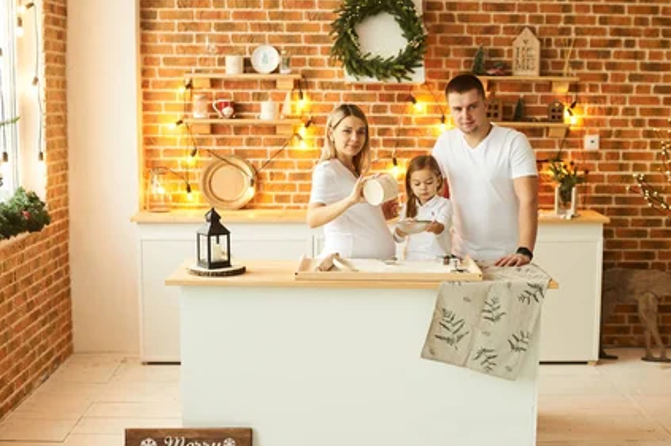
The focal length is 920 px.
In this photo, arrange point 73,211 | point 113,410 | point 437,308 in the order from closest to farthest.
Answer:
point 437,308, point 113,410, point 73,211

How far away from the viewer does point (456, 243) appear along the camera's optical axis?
163 inches

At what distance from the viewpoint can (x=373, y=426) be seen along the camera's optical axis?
3.68 meters

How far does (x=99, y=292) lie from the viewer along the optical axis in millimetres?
5845

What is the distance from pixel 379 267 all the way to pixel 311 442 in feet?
2.46

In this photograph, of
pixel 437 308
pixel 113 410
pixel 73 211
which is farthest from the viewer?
pixel 73 211

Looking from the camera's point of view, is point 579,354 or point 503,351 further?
point 579,354

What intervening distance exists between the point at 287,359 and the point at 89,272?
257 cm

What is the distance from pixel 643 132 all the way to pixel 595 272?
3.37 feet

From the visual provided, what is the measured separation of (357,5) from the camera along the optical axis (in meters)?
5.59

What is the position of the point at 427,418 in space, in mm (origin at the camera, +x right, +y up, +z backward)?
(367, -778, -3668)

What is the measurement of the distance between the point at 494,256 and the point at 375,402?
89cm

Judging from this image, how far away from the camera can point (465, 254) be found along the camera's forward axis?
4105mm

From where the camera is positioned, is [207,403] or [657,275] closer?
[207,403]

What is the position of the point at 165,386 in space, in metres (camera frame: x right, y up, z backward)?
(-0.95, -0.92, -5.22)

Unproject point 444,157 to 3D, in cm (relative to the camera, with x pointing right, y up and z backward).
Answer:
(49, 29, -414)

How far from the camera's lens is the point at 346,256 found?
155 inches

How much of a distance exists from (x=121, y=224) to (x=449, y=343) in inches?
114

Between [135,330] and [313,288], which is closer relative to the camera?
[313,288]

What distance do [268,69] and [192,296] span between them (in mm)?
2459

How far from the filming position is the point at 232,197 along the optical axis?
19.2 ft

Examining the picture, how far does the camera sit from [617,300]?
18.5 ft

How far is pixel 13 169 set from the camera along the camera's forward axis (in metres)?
5.18
